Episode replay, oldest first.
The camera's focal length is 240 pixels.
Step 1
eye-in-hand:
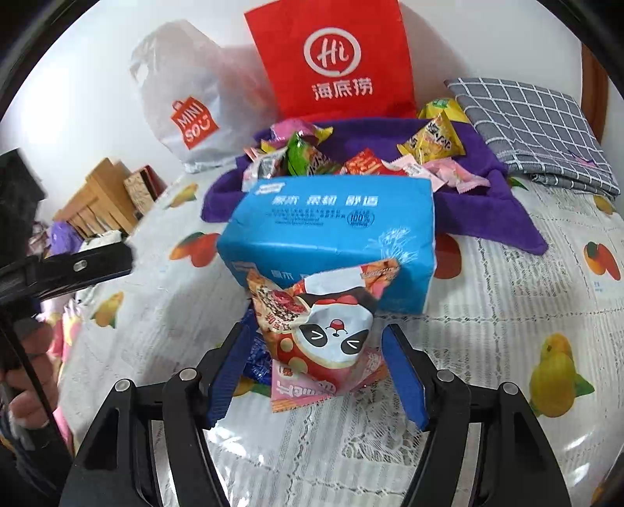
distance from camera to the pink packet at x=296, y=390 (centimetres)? Approx. 12.5 centimetres.
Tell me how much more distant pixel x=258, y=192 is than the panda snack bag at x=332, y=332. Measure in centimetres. Approx. 8.7 centimetres.
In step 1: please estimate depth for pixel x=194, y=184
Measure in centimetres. Approx. 39.9 centimetres.
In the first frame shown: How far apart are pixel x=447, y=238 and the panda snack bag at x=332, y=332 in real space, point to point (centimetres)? Approx. 14.6 centimetres.
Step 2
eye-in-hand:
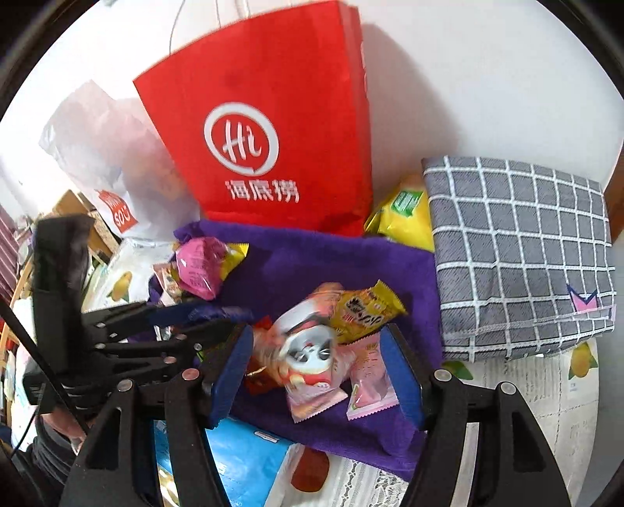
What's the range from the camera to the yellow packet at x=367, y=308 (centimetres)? Approx. 19.6 centimetres.
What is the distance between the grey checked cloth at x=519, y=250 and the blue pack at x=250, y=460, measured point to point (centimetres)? Approx. 32.8 centimetres.
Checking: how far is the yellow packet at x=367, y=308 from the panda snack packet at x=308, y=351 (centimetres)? Approx. 6.7 centimetres.
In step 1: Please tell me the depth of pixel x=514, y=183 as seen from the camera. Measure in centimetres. Approx. 20.9 centimetres.
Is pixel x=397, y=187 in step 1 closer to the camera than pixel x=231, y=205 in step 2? Yes.
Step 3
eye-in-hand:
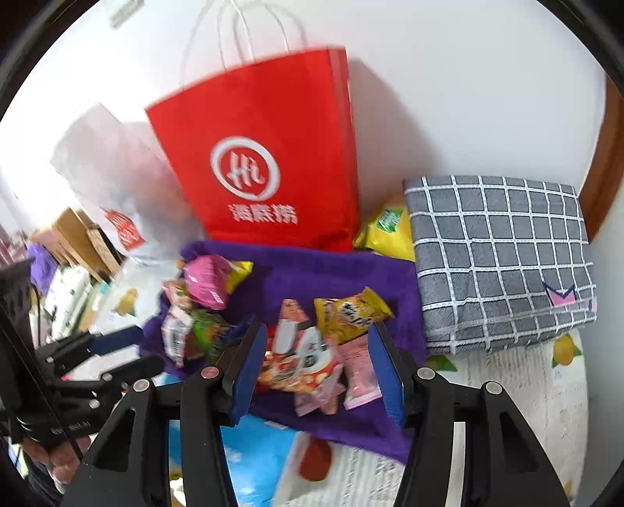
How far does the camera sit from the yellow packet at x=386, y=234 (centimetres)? Approx. 29.9 centimetres.
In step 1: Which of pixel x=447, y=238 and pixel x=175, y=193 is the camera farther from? Pixel x=175, y=193.
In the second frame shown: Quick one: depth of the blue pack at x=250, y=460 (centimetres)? Approx. 12.7 centimetres.
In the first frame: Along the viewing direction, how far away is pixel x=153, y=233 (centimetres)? Approx. 33.0 centimetres.
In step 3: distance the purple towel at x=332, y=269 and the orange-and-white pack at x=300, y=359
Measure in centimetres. Approx. 15.3 centimetres.
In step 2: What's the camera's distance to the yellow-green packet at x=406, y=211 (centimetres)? Approx. 25.5 centimetres.
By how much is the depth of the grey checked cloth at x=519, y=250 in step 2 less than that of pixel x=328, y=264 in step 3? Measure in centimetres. 10.9 centimetres.
